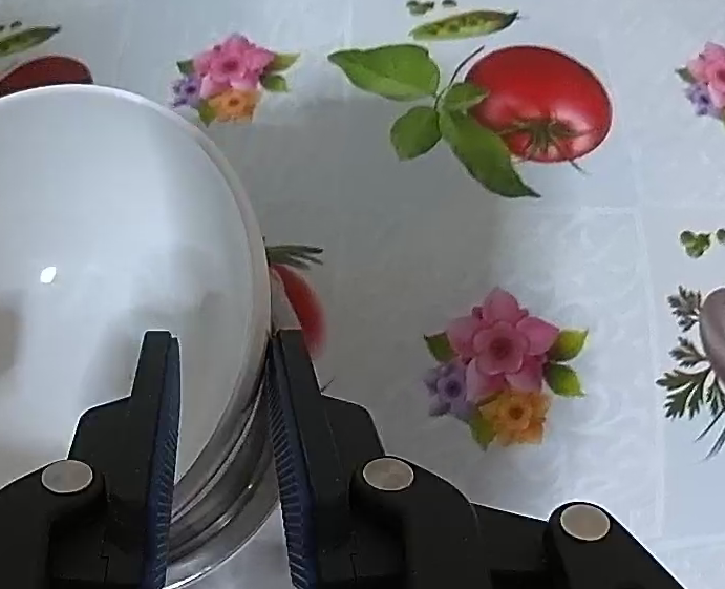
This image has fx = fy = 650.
[request] How far back from the lens is the surface at (506, 485)? (in centimetres) Leave out the unit.
[reply] 20.5
[request] How far back from the lens is the surface at (536, 131)? (in centimetres) Leave out the unit.
[reply] 26.1
[request] How far back from the lens is the surface at (639, 579)? (in centimetres) Leave out the unit.
[reply] 6.8
[request] How far back from the lens is the surface at (312, 255)? (in centimetres) Leave out the unit.
[reply] 24.2
[request] How far back from the lens is the surface at (120, 84)? (in centimetres) Leave out the unit.
[reply] 28.3
[request] How far back from the lens is the surface at (47, 511)? (in centimetres) Leave out the unit.
[reply] 6.9
[request] Determine whether the surface at (614, 154) is located at a distance greater than 50 cm from the camera.
[reply] no
